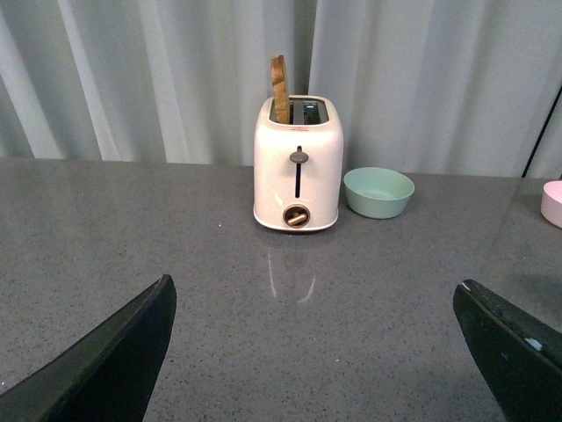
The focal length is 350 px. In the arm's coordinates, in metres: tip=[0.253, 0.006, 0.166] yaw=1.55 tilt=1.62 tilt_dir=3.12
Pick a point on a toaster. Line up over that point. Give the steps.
Toaster: pixel (297, 154)
Where the gripper would land: below the picture
Offset right in the picture ≈ 0.014 m
Offset up in the picture ≈ 0.351 m
Picture right, in the arm's axes = (cos(yaw), sin(yaw)) = (cos(1.55), sin(1.55)) = (0.021, 1.000)
Picture up, in the arm's axes = (-sin(yaw), cos(yaw)) = (-1.000, 0.021)
Move = offset right × picture right + offset up × picture up = 0.014 × (0.021, 1.000) + 0.351 × (-1.000, 0.021) = (-0.351, 0.021) m
Goal = tip + move = (0.253, 0.006) + (-0.351, 0.021) = (-0.098, 0.027) m
Length of the move = √((-0.351)² + 0.021²) = 0.352 m
Lined up before moving (within 0.02 m)? 0.352 ≥ 0.02, so no
